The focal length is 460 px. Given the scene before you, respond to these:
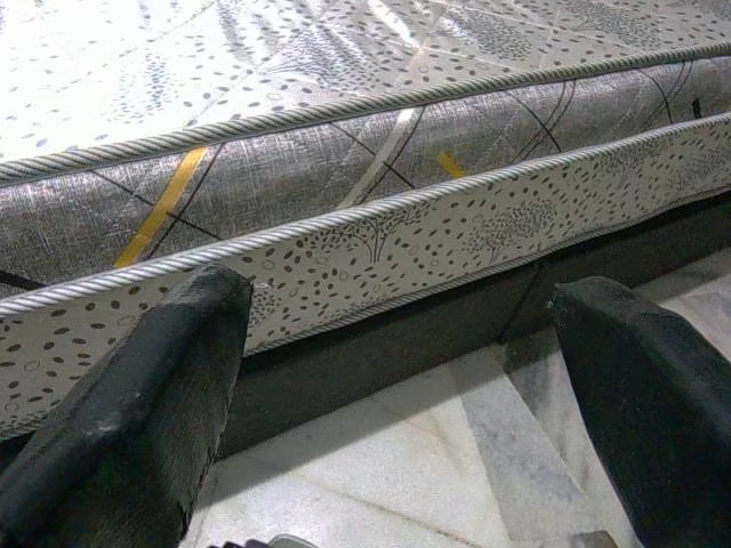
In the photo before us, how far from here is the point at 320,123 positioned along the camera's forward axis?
326 millimetres

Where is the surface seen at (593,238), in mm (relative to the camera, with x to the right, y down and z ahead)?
(266, -37, 541)

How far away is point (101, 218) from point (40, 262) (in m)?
0.042

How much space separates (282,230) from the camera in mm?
321

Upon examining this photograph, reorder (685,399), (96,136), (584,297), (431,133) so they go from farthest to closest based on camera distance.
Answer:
(431,133) > (96,136) > (584,297) > (685,399)

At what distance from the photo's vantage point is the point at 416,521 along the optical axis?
568 millimetres

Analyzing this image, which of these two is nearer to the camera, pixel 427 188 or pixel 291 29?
pixel 427 188

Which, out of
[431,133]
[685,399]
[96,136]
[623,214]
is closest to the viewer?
[685,399]

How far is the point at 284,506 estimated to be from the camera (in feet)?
1.838

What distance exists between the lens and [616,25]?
0.514 metres

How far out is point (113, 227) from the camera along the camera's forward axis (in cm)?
27.6

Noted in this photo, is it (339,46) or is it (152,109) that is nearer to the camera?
(152,109)

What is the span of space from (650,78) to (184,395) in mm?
507

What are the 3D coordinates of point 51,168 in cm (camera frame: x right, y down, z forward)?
(-17.4, -5.6, 25.8)

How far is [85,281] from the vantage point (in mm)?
283

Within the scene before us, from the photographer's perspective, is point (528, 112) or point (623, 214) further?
point (623, 214)

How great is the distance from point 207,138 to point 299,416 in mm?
385

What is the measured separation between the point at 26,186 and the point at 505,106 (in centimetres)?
33.1

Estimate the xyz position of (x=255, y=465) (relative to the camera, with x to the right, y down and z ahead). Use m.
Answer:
(-0.139, 0.247, 0.586)

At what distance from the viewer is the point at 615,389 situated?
0.253ft

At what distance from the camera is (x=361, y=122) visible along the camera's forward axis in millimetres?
330

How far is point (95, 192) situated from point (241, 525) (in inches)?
17.38

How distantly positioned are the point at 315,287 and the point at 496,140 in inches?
7.25
